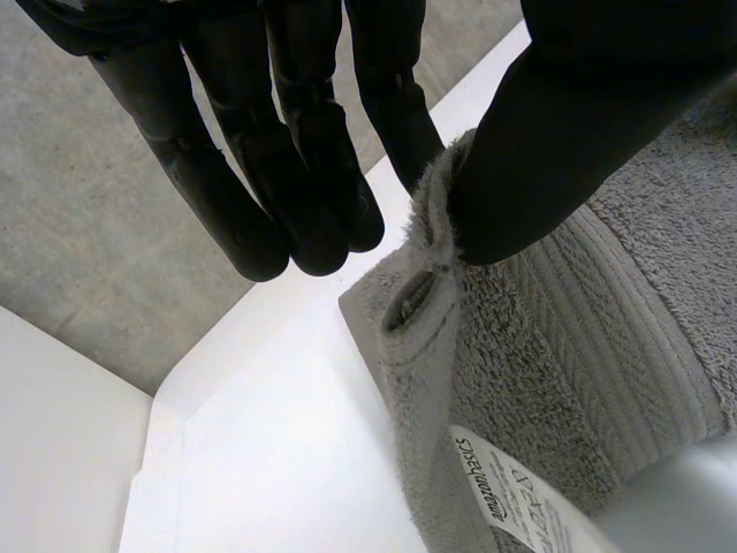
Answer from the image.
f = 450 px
more remote of the surface at <230, 501> and the surface at <266, 296> ... surface at <266, 296>
the surface at <39, 313> distance from lens (inches) ... 20.9
the surface at <485, 28> range from camera (inches) ... 24.0
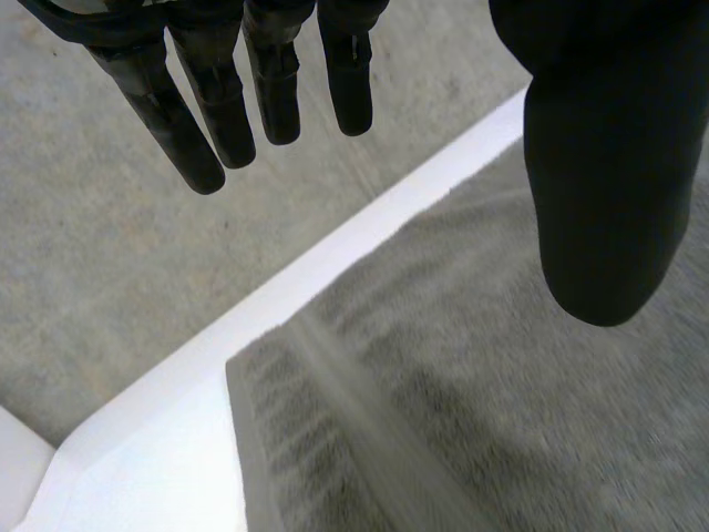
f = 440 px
the surface at <164, 164> distance from lens (inches) ... 22.4
the surface at <39, 211> range from camera (inches) ... 20.9
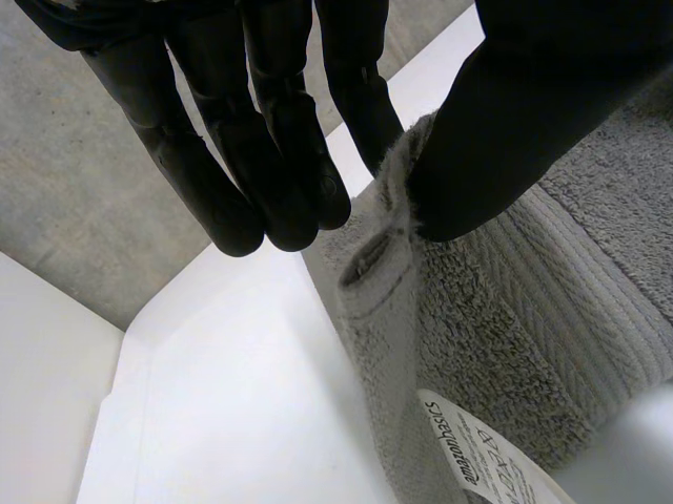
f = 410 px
the surface at <99, 104> distance from lens (inches) ... 19.5
the surface at <184, 439> range from camera (inches) ... 11.6
